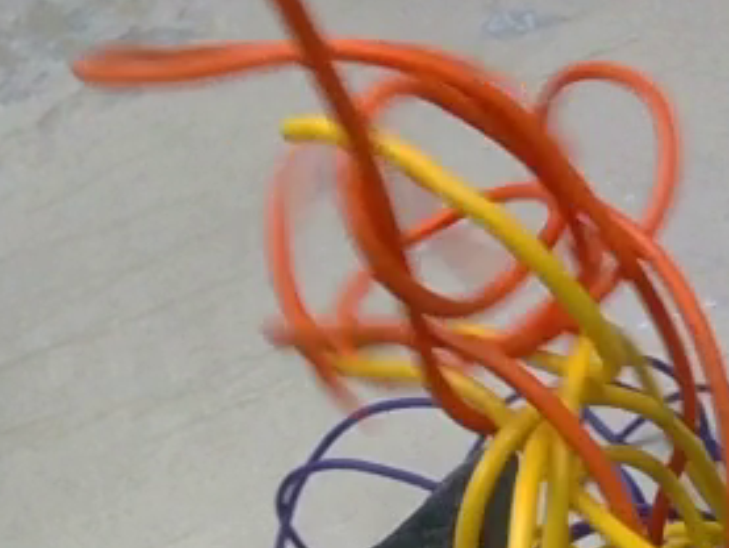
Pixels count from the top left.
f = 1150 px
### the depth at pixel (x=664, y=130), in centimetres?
Approximately 29.2 centimetres

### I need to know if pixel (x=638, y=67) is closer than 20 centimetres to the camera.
No

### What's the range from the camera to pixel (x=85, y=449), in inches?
Approximately 12.5 inches

